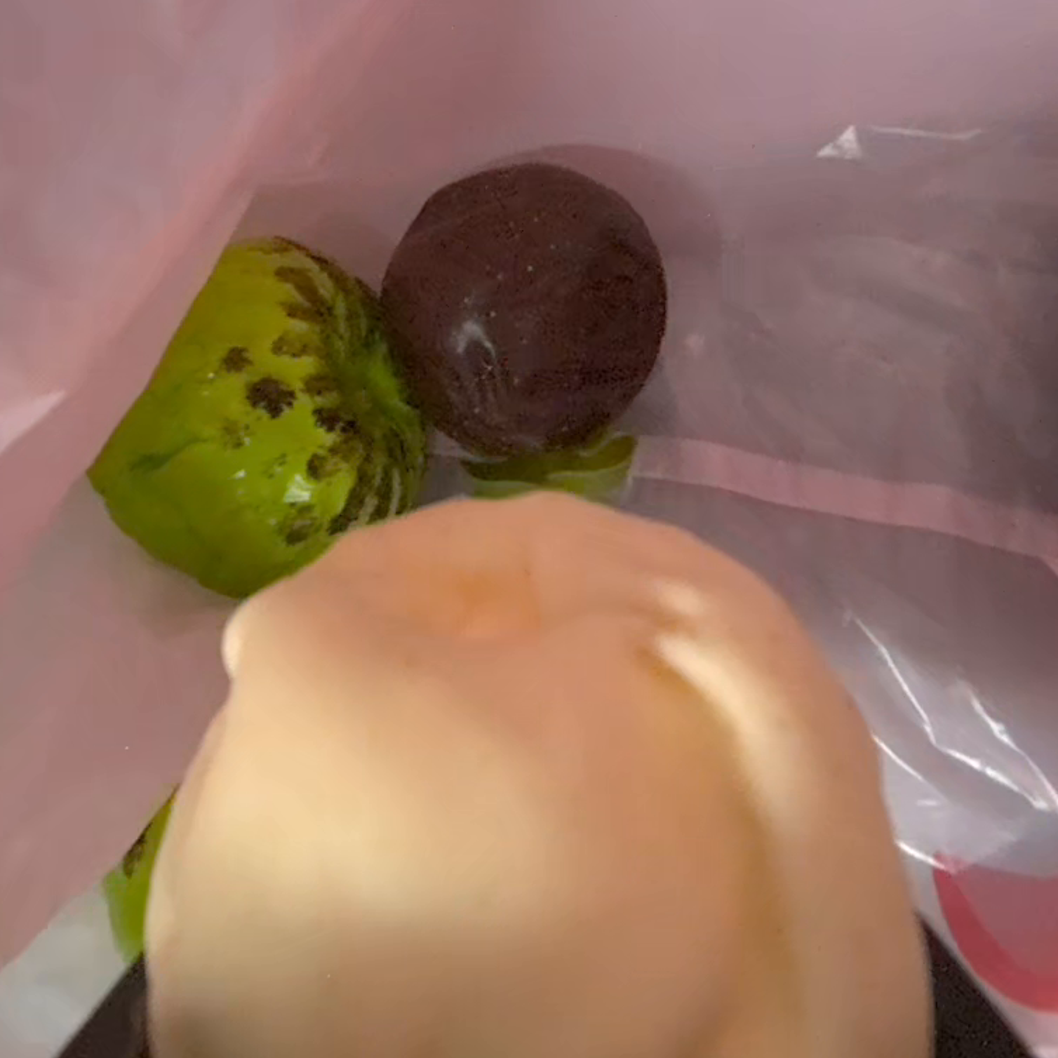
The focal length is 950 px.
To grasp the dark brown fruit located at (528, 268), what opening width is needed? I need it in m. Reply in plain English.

From the image, the width of the dark brown fruit located at (528, 268) is estimated at 0.058 m.

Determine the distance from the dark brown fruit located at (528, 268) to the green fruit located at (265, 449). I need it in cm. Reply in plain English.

The distance separating the dark brown fruit located at (528, 268) and the green fruit located at (265, 449) is roughly 6.1 cm.

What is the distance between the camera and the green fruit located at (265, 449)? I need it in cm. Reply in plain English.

Seen from the camera, the green fruit located at (265, 449) lies at a depth of 18.1 cm.

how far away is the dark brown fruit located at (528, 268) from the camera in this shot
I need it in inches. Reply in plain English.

The camera is separated from the dark brown fruit located at (528, 268) by 7.4 in.

